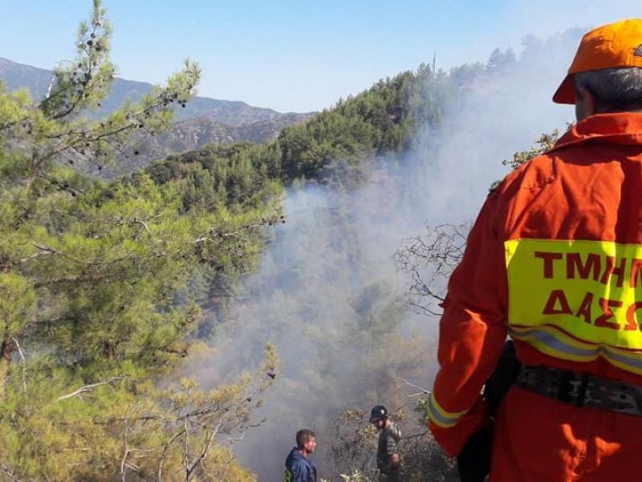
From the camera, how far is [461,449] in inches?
50.9

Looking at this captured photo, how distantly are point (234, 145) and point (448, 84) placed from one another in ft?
70.2

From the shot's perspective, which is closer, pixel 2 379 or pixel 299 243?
pixel 2 379

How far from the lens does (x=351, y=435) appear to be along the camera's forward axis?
13489 millimetres

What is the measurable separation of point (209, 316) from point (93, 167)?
25749 millimetres

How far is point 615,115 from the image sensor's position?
3.61ft

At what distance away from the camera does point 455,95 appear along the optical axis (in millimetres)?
54603

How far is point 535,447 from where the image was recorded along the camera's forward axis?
3.69ft

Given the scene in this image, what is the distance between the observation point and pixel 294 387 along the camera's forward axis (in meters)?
22.0

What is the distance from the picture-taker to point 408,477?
24.6 ft

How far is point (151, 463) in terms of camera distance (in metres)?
6.86

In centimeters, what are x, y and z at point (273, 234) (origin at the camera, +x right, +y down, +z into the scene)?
(-295, -42, 3548)

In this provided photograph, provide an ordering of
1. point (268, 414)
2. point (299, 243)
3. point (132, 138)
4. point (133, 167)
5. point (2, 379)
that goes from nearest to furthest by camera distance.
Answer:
1. point (2, 379)
2. point (132, 138)
3. point (133, 167)
4. point (268, 414)
5. point (299, 243)

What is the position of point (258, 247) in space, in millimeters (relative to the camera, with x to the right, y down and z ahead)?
(-847, 81, 7730)

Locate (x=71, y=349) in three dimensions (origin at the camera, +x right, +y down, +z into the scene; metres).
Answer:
(-3.03, 1.31, 7.01)

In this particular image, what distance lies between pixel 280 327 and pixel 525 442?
89.2 feet

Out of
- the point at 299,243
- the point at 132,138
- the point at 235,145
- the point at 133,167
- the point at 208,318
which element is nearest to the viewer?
the point at 132,138

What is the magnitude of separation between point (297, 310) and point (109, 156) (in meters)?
22.2

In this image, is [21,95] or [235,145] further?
[235,145]

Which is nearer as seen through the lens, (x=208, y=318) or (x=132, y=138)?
(x=132, y=138)

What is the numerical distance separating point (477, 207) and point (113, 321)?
106 ft

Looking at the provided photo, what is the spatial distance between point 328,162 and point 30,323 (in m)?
38.5

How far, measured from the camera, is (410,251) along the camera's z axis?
21.4 feet
